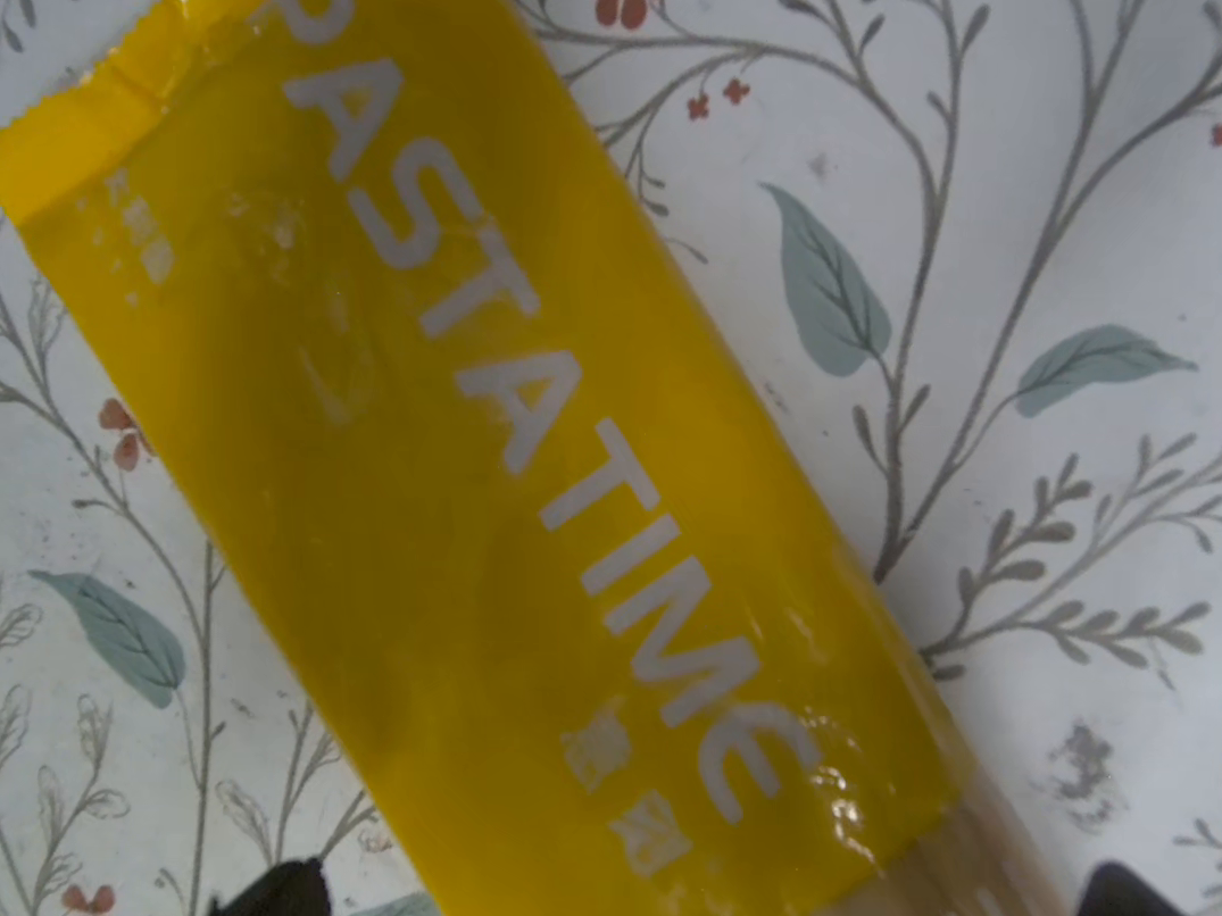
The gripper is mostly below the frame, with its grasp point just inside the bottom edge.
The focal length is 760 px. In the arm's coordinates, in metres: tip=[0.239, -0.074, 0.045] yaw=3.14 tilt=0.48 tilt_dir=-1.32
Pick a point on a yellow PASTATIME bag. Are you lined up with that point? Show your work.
Yellow PASTATIME bag: at (343, 244)
Spot straight below the gripper: (703, 863)
Offset right in the picture ≈ -0.049 m
Offset up in the picture ≈ 0.081 m
Picture right, in the arm's axes = (cos(yaw), sin(yaw)) = (cos(3.14), sin(3.14)) = (-1.000, 0.002)
Picture up, in the arm's axes = (-sin(yaw), cos(yaw)) = (-0.002, -1.000)
Move = offset right * picture right + offset up * picture up = -0.049 * (-1.000, 0.002) + 0.081 * (-0.002, -1.000) = (0.049, -0.081) m
New position = tip + move = (0.239, -0.074) + (0.049, -0.081) = (0.288, -0.155) m
Length of the move = sqrt(0.049^2 + (-0.081)^2) = 0.095 m
Lined up (within 0.02 m)? 0.095 >= 0.02, so no
